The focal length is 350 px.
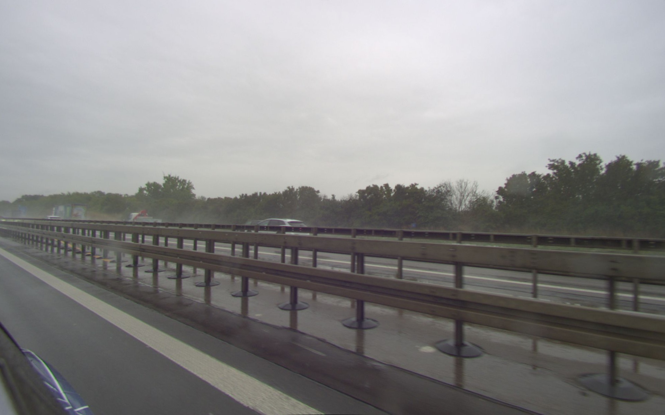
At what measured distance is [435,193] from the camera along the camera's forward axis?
30516 millimetres

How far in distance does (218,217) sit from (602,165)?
4572 cm

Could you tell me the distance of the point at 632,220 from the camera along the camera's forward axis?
20.8 metres

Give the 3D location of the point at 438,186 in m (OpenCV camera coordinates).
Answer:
(9.94, -1.68, 30.97)

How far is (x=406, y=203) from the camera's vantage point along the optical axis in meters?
31.0

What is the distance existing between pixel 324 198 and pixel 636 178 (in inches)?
1050

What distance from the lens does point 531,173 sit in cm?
2646

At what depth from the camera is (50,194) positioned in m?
3.17

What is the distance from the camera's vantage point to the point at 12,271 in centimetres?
882

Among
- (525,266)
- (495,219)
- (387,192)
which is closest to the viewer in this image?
(525,266)

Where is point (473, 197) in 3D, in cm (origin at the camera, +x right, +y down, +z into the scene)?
(1177, -69, 2771)

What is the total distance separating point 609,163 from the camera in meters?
24.2

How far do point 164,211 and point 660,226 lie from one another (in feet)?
211

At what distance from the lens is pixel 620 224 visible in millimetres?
21988

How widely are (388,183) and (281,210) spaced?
17.4m

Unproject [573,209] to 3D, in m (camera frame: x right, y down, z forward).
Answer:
(16.47, 0.17, 23.15)

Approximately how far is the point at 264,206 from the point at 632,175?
3536 cm

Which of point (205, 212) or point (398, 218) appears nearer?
point (398, 218)

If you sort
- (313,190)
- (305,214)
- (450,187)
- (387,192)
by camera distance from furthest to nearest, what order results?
(313,190), (305,214), (387,192), (450,187)

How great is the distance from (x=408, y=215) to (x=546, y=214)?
10.6 metres

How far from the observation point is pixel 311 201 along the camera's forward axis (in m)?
39.2

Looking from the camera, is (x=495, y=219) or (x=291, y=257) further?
(x=495, y=219)

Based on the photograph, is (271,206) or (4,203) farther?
(271,206)
